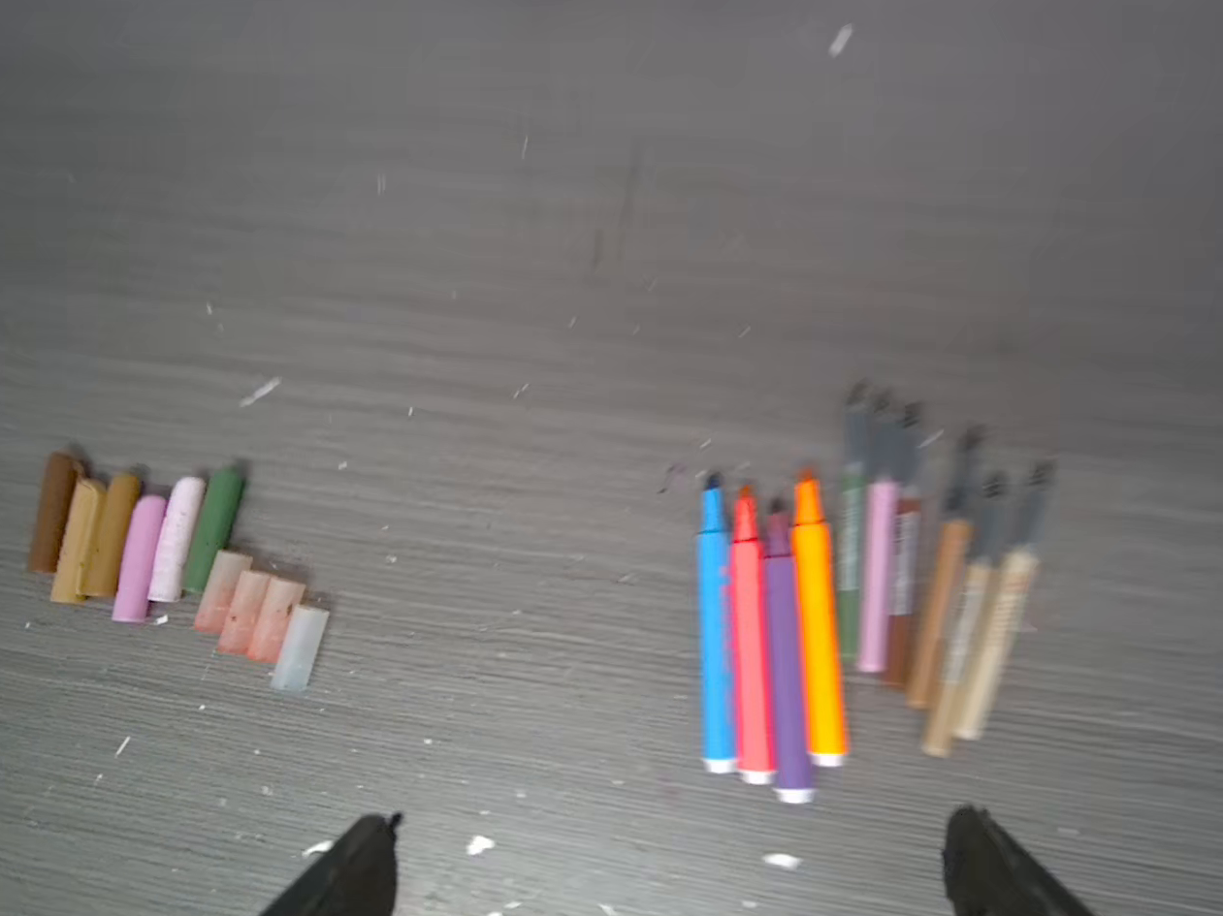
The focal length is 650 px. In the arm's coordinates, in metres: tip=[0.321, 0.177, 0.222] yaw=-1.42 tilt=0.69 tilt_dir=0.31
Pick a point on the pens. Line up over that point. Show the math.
Pens: at (815, 613)
Where the gripper would land: (729, 695)
Offset right in the picture ≈ 0.039 m
Offset up in the picture ≈ 0.033 m
Picture right, in the arm's axes = (cos(yaw), sin(yaw)) = (cos(-1.42), sin(-1.42)) = (0.150, -0.989)
Picture up, in the arm's axes = (-sin(yaw), cos(yaw)) = (0.989, 0.150)
Move = offset right × picture right + offset up × picture up = 0.039 × (0.150, -0.989) + 0.033 × (0.989, 0.150) = (0.038, -0.034) m
Target = tip + move = (0.321, 0.177) + (0.038, -0.034) = (0.359, 0.143) m
Distance to move = √(0.038² + (-0.034)²) = 0.051 m
Lined up already (within 0.02 m)? 0.051 ≥ 0.02, so no
